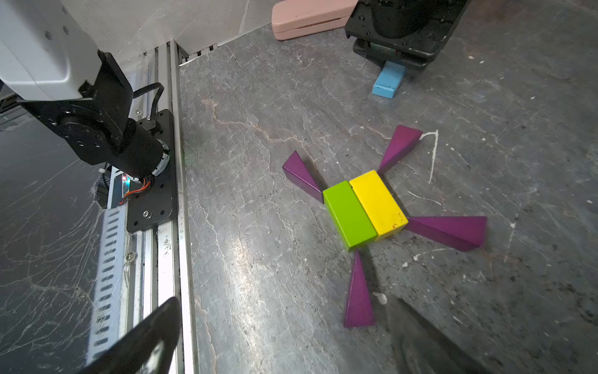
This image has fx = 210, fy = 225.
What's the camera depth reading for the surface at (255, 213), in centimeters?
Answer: 26.2 centimetres.
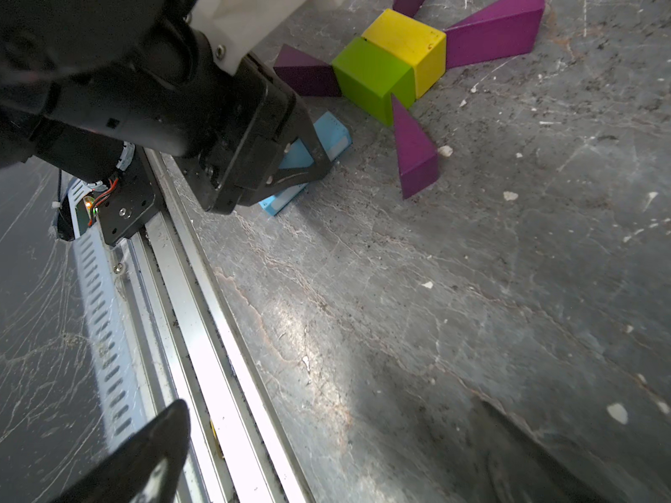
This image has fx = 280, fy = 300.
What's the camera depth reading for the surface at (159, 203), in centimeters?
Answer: 27.9 centimetres.
